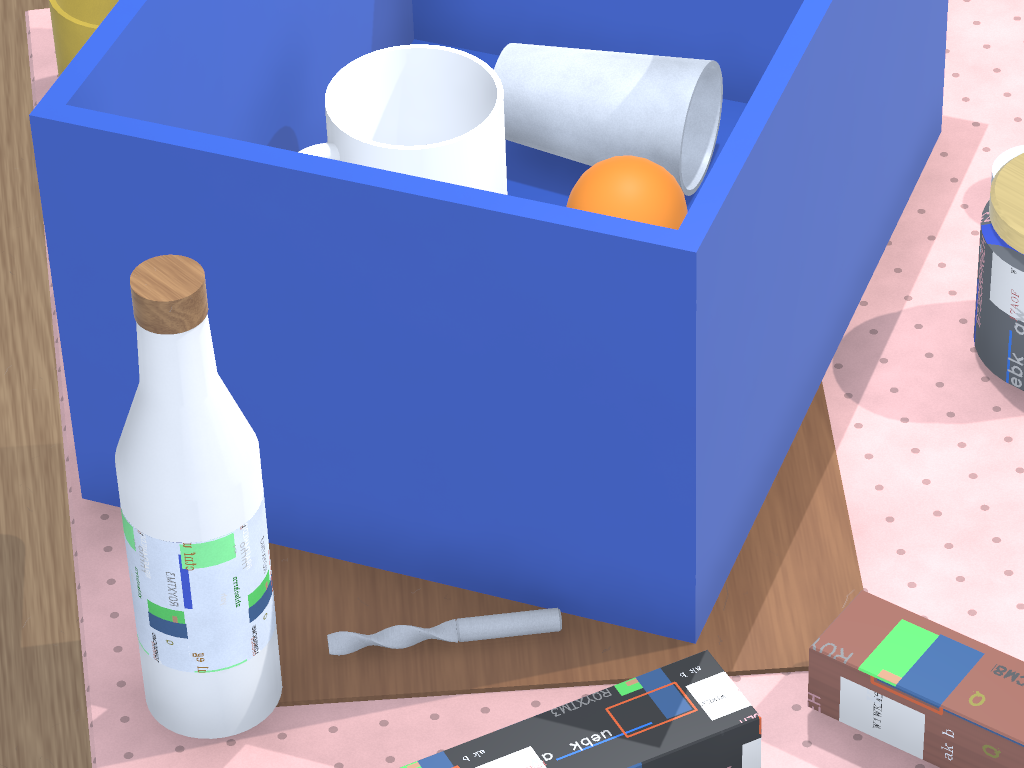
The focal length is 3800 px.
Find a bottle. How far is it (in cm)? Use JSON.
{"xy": [194, 520], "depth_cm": 156.2}
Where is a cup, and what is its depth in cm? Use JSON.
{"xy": [613, 106], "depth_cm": 189.0}
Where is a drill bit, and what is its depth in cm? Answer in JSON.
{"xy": [451, 631], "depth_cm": 168.0}
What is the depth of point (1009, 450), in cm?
177.6
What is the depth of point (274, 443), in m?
1.696
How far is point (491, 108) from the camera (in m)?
1.859
